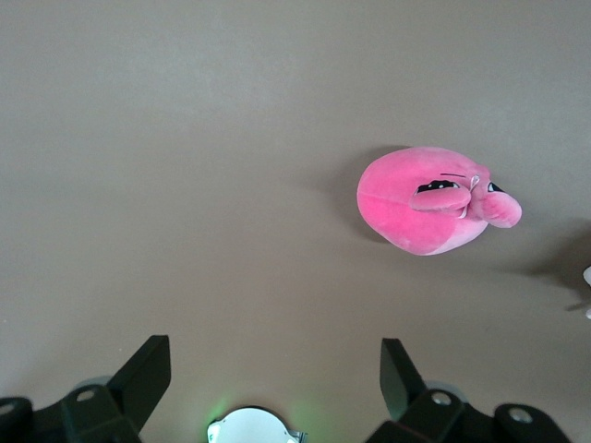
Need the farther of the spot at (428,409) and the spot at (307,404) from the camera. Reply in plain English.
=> I think the spot at (307,404).
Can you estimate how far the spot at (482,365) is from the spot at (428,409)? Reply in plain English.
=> Roughly 62.9 cm.
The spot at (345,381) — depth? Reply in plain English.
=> The depth is 65.9 cm.
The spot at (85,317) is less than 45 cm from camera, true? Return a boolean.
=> False
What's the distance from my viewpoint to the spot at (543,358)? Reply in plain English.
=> Close to 61.2 cm.
